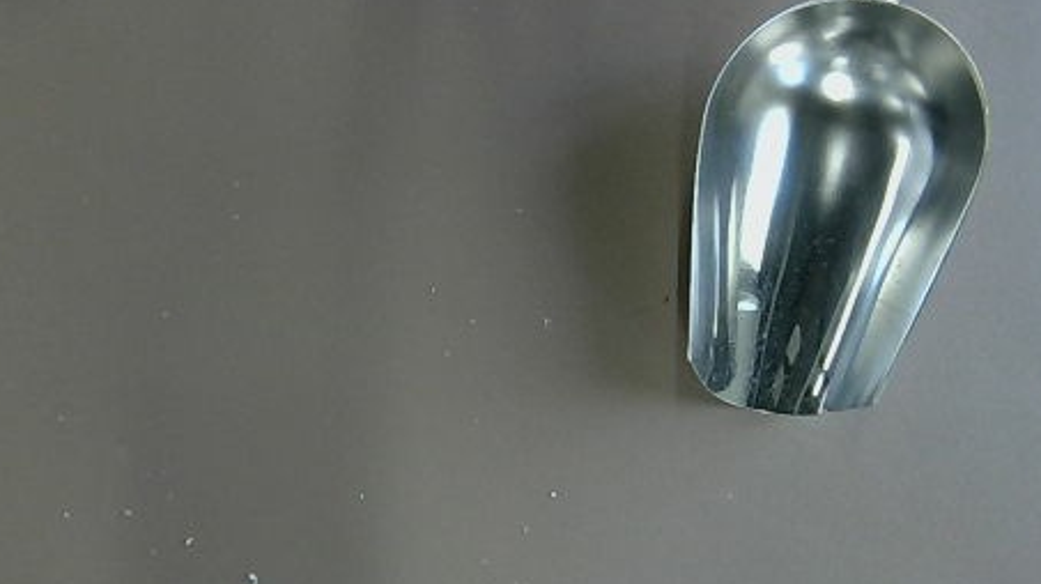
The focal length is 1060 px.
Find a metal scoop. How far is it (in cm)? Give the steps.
Position in the image: (844, 116)
Edge pixels: (733, 55), (982, 86)
Apparent size = sqrt((982 - 733)^2 + (86 - 55)^2) = 251 px
Actual size ≈ 8.3 cm
Depth = focal length * actual size / apparent size = 1060 * 8.3 / 251 = 35.1 cm
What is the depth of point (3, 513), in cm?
38.7
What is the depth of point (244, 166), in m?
0.395
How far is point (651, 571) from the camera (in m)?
0.391
